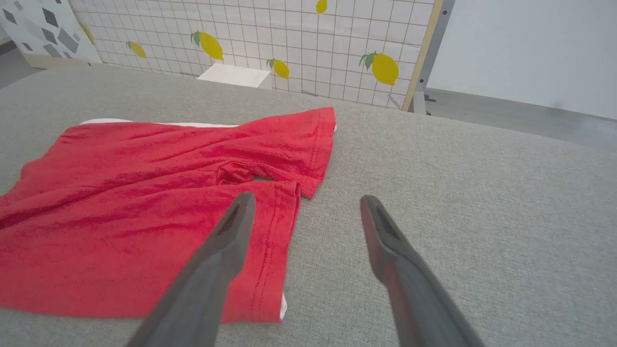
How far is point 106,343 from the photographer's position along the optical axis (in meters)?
0.169

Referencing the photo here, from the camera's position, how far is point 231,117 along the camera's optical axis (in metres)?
0.342

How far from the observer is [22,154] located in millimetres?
285

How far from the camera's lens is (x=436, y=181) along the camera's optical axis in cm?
27.3

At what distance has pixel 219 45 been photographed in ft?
2.911

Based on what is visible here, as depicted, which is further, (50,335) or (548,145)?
(548,145)

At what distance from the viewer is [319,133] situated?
27.8 cm

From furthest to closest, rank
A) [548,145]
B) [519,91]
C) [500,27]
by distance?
1. [519,91]
2. [500,27]
3. [548,145]

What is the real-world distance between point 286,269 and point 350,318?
56 millimetres

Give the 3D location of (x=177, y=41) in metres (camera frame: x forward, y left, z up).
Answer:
(0.919, 0.462, 0.466)

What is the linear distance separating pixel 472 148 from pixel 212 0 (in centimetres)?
83.6

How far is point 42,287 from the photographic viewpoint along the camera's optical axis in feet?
0.601

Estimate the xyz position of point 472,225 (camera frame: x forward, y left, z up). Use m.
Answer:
(0.237, -0.144, -0.046)

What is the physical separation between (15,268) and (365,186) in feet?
0.987

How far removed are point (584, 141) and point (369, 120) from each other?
992 mm

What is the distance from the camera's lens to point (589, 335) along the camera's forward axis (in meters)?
0.178

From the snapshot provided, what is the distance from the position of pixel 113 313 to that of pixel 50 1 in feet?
4.455

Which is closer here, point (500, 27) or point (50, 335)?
point (50, 335)

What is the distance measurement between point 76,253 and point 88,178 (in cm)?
6.7

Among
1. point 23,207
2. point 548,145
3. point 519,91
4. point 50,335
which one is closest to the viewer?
point 50,335

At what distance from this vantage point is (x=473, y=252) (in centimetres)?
21.8

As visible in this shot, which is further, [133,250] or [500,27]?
[500,27]

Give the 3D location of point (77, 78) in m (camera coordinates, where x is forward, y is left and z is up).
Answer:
(0.429, 0.393, 0.162)
